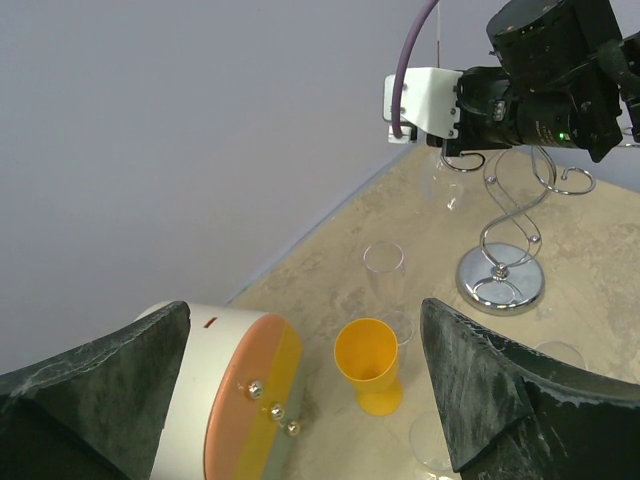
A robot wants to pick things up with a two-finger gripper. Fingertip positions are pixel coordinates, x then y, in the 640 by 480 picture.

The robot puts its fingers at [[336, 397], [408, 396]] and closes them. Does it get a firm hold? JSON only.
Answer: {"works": false, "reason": "slips"}

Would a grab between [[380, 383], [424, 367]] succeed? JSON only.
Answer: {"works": false, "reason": "finger_hits_object"}

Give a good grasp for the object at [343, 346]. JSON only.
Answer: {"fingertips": [[341, 378], [402, 360]]}

